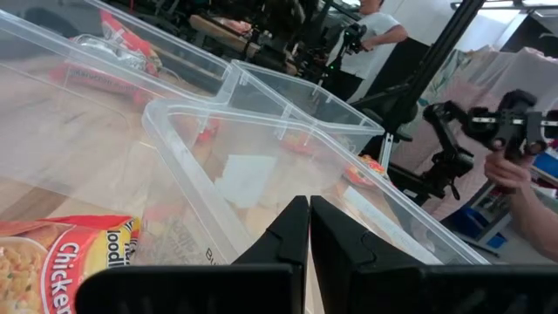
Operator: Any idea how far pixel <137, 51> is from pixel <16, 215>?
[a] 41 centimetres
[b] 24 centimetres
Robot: b
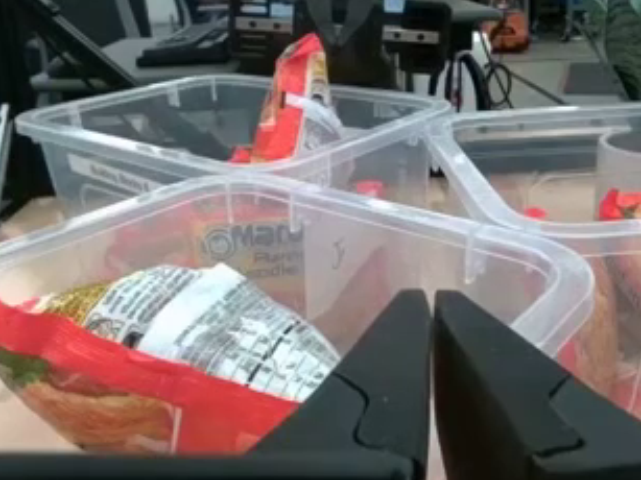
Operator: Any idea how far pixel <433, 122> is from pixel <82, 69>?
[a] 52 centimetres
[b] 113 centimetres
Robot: a
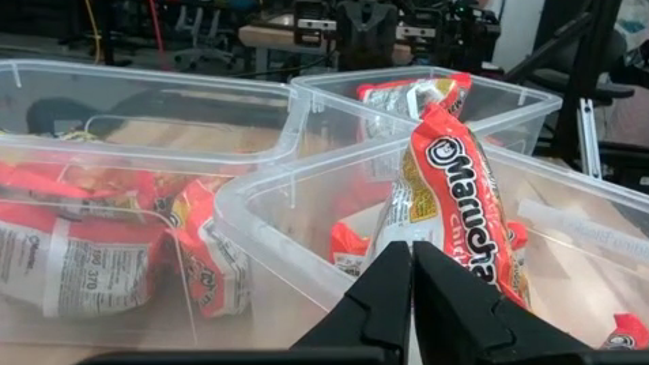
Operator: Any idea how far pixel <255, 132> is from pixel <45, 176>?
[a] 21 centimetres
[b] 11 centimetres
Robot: a
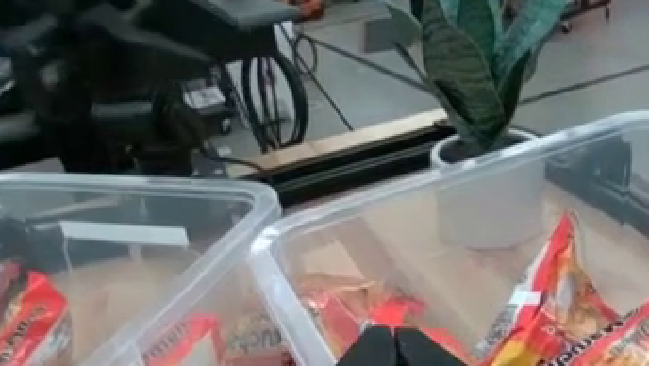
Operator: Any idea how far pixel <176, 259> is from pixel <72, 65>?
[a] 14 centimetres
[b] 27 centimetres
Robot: a
